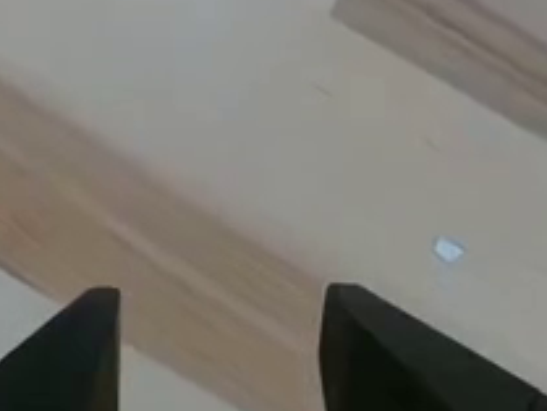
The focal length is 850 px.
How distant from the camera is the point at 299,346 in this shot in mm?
205

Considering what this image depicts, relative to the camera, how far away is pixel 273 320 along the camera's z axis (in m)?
0.204

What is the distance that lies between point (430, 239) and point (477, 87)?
0.037 meters

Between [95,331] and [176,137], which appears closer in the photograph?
[95,331]

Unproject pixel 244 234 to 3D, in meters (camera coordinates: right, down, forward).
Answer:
(-0.007, 0.007, 0.202)

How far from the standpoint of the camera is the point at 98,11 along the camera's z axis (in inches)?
7.72

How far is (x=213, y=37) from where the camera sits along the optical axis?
200mm

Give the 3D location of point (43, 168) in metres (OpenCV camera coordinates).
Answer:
(-0.055, -0.009, 0.196)

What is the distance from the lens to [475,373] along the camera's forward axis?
0.083m

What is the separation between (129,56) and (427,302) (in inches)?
3.58

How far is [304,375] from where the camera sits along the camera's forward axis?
20.5 cm

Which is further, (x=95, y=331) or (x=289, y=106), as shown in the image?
(x=289, y=106)

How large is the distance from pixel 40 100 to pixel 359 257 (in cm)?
8.4

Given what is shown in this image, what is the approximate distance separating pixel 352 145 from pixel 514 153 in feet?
0.124

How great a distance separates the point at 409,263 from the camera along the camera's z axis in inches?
8.16

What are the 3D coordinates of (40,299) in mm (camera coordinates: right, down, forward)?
(-55, 22, 197)

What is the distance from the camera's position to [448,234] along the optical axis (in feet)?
0.683

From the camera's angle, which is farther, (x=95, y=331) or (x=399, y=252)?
(x=399, y=252)

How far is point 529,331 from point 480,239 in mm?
24

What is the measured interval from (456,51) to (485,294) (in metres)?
0.057

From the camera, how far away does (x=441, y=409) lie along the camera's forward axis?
7.4 cm
